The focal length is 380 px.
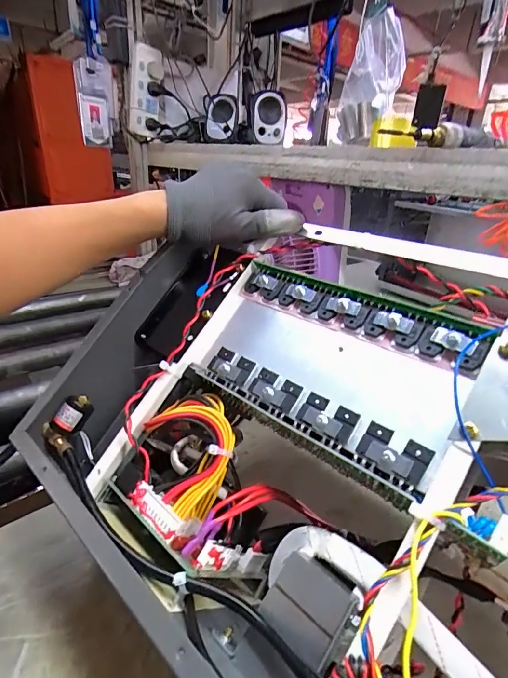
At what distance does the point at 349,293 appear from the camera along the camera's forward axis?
11.44 inches

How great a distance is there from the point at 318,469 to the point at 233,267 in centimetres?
30.4

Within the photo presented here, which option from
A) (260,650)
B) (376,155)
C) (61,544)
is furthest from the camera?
(376,155)

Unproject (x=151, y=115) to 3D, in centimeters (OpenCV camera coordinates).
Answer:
(-27.8, -60.3, 103.4)

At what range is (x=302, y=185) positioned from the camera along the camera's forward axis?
0.779 m

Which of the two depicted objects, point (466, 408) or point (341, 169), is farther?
point (341, 169)

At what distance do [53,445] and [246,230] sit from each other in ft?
0.806

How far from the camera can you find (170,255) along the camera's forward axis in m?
0.357

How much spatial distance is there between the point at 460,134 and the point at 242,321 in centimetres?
52.3

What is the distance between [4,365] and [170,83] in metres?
0.860

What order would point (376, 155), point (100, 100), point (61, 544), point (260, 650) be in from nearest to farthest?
point (260, 650) → point (61, 544) → point (376, 155) → point (100, 100)

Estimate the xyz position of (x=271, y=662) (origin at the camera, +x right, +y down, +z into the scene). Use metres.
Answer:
(0.009, 0.177, 0.210)

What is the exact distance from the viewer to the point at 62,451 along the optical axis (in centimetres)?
31.5

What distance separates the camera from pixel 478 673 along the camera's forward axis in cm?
18.0

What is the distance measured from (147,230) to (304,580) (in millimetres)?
286

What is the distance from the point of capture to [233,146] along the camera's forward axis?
846mm

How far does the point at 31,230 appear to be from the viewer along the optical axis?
303 mm

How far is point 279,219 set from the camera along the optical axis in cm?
33.1

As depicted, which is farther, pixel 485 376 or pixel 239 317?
pixel 239 317

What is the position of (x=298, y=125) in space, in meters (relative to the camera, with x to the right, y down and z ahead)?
(0.185, -0.897, 1.609)

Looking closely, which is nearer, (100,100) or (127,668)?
(127,668)

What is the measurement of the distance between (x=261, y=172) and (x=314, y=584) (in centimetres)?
71.2

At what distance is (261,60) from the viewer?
1.289m
